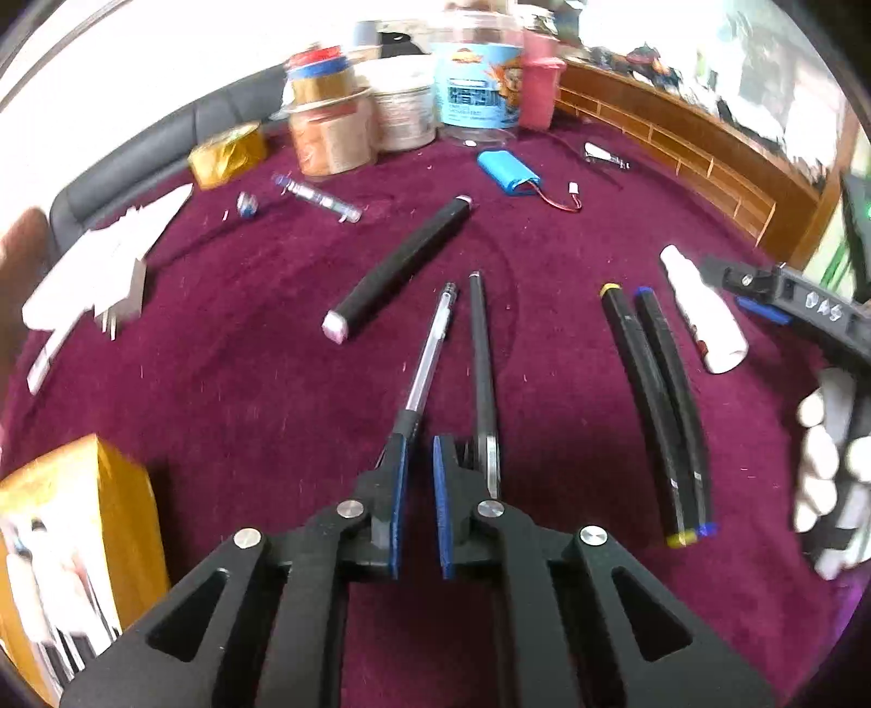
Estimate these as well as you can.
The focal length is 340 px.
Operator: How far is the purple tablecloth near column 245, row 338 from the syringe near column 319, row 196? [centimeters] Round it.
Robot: My estimate is 15 cm.
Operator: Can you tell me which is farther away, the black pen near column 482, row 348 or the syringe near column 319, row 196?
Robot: Farther: the syringe
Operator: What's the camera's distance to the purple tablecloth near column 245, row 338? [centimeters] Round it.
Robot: Roughly 18 cm.
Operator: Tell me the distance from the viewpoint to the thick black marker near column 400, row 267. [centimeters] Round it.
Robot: The thick black marker near column 400, row 267 sits about 19 cm away.
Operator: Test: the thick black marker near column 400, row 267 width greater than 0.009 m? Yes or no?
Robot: yes
